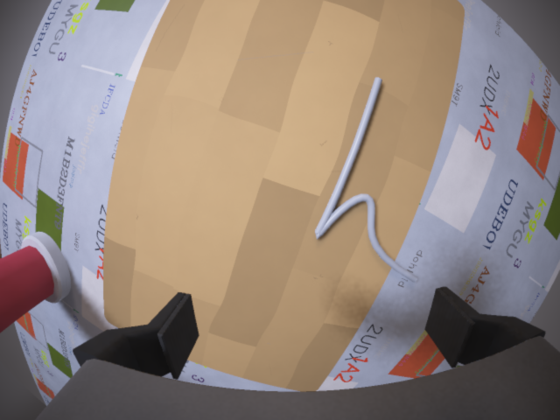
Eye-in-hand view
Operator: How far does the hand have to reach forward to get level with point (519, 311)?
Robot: 0.118 metres.
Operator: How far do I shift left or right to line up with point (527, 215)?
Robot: 0.257 metres right.
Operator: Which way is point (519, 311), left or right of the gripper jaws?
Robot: Right.
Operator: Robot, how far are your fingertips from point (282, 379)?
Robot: 0.209 metres.
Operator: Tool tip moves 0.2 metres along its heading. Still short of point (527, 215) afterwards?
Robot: No.
